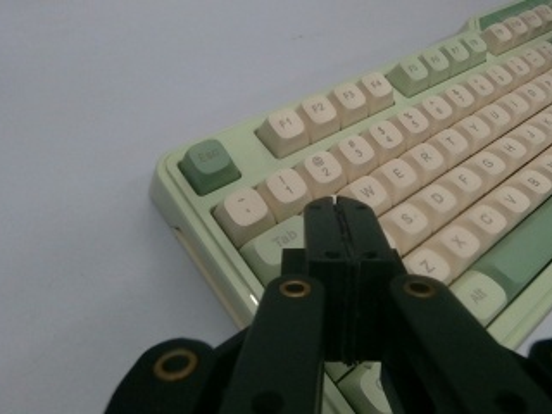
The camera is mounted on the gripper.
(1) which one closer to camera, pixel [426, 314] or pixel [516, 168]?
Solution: Pixel [426, 314].
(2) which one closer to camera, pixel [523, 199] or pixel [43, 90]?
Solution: Pixel [523, 199].
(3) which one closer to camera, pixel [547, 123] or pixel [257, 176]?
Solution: Pixel [257, 176].
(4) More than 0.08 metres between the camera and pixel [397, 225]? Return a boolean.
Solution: True
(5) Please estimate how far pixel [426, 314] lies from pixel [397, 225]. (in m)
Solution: 0.088 metres.
